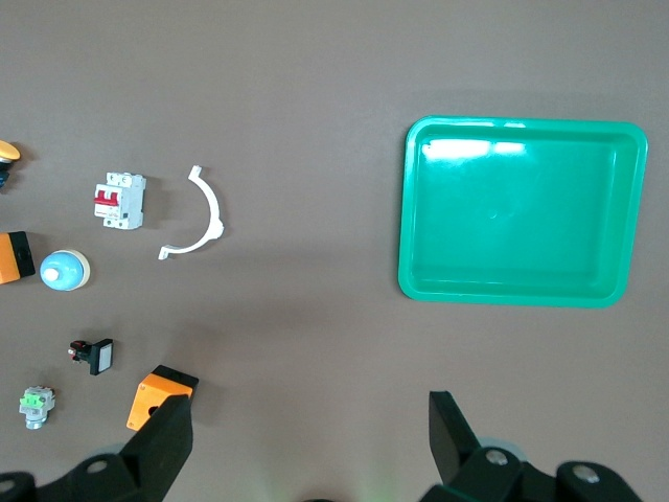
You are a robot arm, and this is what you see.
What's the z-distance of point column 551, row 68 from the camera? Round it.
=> 56 centimetres.
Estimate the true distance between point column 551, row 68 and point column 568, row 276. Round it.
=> 30 centimetres.
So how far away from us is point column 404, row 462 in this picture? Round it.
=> 67 centimetres.
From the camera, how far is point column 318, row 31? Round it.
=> 56 centimetres.
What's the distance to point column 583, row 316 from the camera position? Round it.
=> 62 centimetres.
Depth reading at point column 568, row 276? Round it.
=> 61 centimetres.
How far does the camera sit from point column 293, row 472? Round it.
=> 68 centimetres.
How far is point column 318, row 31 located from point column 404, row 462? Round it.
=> 68 centimetres.
